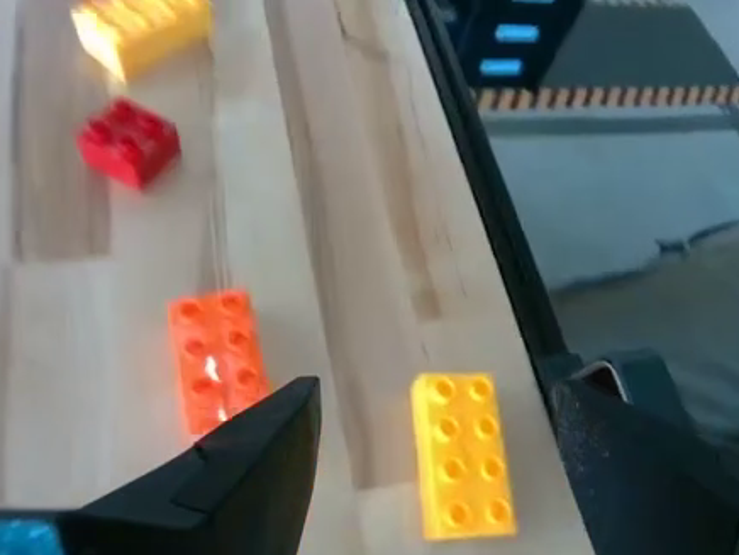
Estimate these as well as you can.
(1) Measure the width of the yellow block from the image. A rough figure will do.
Solution: Edge to edge, the yellow block spans 0.04 m.
(2) Along whichever side is longest, how long is the yellow block? A rough figure will do.
Solution: A ruler laid along the yellow block would read about 0.06 m.
(3) Depth reading at the yellow block? A rough figure will do.
Solution: The estimated depth of the yellow block from the camera is 0.22 m.
